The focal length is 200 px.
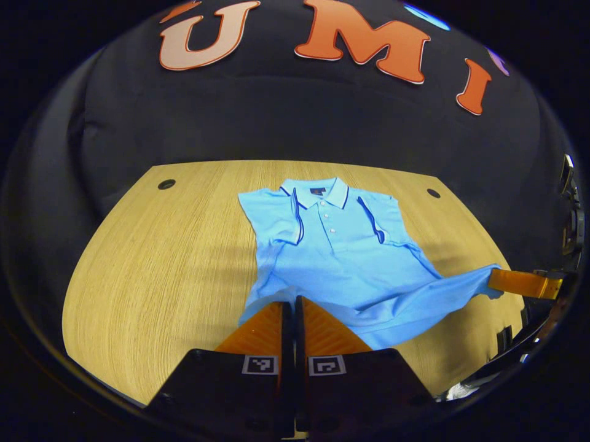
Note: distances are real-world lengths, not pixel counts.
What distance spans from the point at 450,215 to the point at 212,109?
2.654 feet

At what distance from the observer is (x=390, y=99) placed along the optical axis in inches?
16.65

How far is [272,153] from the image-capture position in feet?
2.01

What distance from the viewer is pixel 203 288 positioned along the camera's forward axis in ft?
0.87

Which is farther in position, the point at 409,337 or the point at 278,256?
the point at 278,256

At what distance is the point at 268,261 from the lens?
1.019ft

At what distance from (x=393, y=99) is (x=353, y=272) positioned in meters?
0.55

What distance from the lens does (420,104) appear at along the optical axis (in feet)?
1.38

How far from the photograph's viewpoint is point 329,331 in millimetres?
94

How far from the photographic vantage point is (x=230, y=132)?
53.6 cm

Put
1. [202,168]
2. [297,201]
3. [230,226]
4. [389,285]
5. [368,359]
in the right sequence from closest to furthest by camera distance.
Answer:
[368,359] < [389,285] < [230,226] < [297,201] < [202,168]

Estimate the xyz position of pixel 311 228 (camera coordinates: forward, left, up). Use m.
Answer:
(0.390, -0.034, -0.017)

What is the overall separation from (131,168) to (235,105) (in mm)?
469

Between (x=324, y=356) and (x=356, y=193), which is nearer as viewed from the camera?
(x=324, y=356)

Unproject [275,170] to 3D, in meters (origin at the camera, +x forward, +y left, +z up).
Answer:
(0.590, 0.062, 0.179)

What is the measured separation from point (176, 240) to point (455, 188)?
3.563 feet

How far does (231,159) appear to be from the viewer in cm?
62.2

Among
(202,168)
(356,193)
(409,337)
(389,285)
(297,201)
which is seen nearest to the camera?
(409,337)

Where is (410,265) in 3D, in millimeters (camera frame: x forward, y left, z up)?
(319, -220, -95)

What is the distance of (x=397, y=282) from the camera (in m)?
0.29

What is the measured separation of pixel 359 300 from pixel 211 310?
0.721 feet

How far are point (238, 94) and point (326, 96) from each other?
24.7 centimetres

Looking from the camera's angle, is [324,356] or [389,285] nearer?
[324,356]
